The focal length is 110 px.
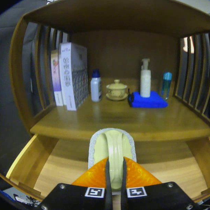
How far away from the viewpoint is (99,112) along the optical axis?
0.347 meters

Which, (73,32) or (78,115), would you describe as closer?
(78,115)

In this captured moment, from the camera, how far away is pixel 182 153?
26.9 centimetres

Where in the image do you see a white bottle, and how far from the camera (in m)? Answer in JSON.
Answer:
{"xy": [96, 85], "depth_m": 0.400}

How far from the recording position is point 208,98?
24.5 centimetres

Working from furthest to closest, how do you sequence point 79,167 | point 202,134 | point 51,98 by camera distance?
point 51,98 → point 79,167 → point 202,134

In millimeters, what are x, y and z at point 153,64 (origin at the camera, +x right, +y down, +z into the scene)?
(218, -216, 456)

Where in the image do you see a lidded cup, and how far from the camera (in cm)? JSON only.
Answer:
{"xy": [117, 90], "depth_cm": 40.9}

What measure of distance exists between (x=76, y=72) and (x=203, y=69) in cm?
42.4

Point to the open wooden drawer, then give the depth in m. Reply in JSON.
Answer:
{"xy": [167, 168], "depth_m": 0.229}

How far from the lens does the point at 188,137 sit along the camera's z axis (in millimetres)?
205

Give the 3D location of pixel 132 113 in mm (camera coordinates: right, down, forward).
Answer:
(84, 29, 336)

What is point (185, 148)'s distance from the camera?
0.289 meters

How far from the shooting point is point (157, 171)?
22.9cm

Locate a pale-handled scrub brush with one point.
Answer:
(112,148)

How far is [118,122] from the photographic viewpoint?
0.968 feet

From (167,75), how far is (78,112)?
364 millimetres

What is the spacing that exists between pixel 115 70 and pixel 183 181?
547 mm

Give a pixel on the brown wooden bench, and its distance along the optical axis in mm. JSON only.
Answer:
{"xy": [133, 123], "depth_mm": 284}

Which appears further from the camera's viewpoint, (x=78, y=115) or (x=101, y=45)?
(x=101, y=45)

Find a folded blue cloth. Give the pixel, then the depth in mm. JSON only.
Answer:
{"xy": [147, 100], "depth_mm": 385}

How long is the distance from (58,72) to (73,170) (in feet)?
1.171

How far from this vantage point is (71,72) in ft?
1.032
